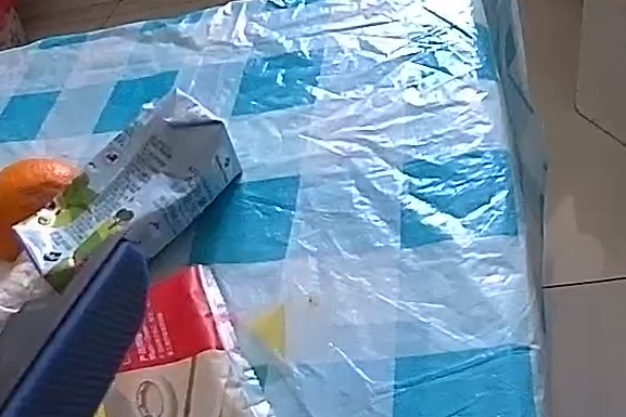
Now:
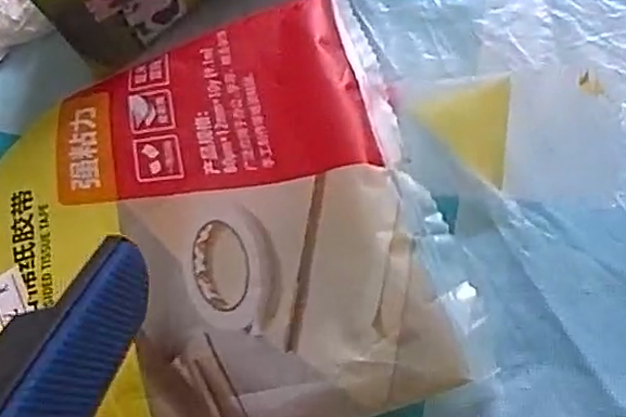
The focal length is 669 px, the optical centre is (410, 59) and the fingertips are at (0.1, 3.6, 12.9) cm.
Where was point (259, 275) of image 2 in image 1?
[168, 403]
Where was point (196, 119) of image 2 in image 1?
[135, 335]
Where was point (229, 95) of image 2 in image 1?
[150, 322]
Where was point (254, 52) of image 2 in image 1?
[161, 300]
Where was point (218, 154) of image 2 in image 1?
[146, 351]
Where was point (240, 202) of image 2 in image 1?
[157, 371]
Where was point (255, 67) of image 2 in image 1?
[162, 308]
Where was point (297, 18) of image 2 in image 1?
[182, 282]
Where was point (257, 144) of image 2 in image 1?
[165, 345]
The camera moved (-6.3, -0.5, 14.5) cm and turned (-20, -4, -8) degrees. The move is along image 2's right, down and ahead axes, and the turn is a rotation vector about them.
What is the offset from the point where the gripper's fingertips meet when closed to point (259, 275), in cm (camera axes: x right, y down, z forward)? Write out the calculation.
Same point in image 1: (168, 403)
Lens distortion: too large to triangulate
Depth ≈ 12.4 cm
Right of the camera ≈ -3.0 cm
Down from the camera ≈ 4.2 cm
From the fingertips = (right, down, depth) - fingertips = (-3.0, 4.2, 12.4) - (0.1, 3.6, 12.9) = (-3.1, 0.6, -0.5) cm
Between the fingers? maybe
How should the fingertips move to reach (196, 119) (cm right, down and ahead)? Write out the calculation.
Same point in image 1: (135, 335)
Lens distortion: too large to triangulate
Depth ≈ 14.7 cm
Right of the camera ≈ -4.9 cm
Down from the camera ≈ 1.4 cm
From the fingertips = (right, down, depth) - fingertips = (-4.9, 1.4, 14.7) - (0.1, 3.6, 12.9) = (-5.0, -2.2, 1.8) cm
Between the fingers? no
